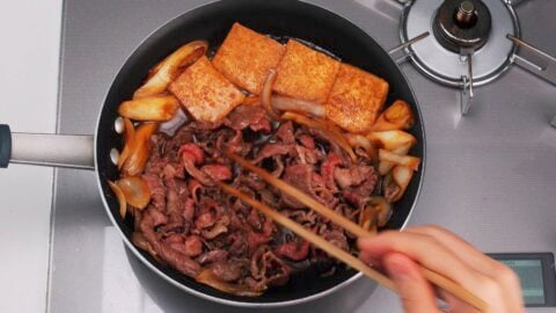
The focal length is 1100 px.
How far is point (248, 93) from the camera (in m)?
0.953
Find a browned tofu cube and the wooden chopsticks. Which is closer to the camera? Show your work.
Browned tofu cube: at (205, 92), depth ≈ 93.6 cm
Wooden chopsticks: at (311, 237), depth ≈ 78.1 cm
Comparison: 78.1 < 93.6
Answer: wooden chopsticks
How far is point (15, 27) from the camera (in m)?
1.003
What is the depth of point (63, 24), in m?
1.004
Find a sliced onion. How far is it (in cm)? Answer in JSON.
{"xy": [172, 68], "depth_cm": 93.3}
